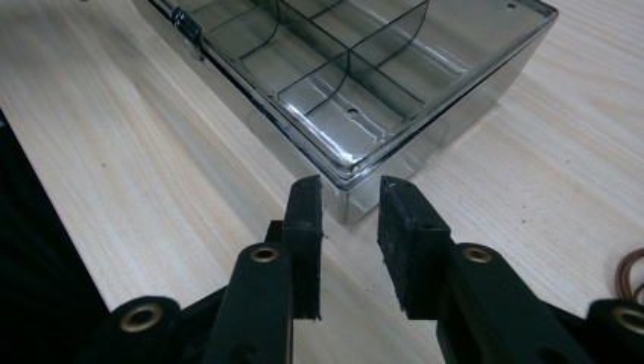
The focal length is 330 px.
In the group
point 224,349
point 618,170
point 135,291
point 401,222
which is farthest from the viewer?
point 618,170

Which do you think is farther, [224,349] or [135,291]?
[135,291]

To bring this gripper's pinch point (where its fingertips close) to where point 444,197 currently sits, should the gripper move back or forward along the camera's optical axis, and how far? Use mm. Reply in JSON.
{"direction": "forward", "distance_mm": 39}

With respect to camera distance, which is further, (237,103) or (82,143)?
(82,143)

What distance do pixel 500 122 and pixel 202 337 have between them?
16.9cm

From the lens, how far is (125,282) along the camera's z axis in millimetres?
136

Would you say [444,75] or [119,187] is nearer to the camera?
[119,187]

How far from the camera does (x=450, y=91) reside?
11.9cm

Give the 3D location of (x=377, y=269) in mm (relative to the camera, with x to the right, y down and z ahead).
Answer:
(23, 36, 136)

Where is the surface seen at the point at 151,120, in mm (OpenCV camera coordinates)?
(-92, -33, 177)

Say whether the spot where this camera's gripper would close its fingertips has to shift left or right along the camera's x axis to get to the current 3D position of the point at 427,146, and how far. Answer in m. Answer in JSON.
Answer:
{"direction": "right", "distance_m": 0.035}

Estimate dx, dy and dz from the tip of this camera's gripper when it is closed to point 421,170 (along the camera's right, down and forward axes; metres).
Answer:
(0.039, -0.012, 0.046)

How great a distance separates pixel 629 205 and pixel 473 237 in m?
0.074

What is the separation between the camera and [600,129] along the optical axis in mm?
167

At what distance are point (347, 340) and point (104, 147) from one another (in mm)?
152

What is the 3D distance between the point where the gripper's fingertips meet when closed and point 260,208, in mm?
53

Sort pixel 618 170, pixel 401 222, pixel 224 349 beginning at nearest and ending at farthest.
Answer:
pixel 224 349 < pixel 401 222 < pixel 618 170

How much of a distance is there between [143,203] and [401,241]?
0.414 feet

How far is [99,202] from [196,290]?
0.220ft

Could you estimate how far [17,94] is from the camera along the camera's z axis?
0.189 meters

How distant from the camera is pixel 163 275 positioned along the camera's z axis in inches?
5.42

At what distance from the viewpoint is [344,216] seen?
0.405 ft

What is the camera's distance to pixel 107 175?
16.2 cm

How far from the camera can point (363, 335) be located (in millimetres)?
124

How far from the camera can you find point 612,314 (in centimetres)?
5.6

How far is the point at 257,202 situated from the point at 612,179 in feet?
0.544

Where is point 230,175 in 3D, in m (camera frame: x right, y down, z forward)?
(-0.044, -0.003, 0.160)
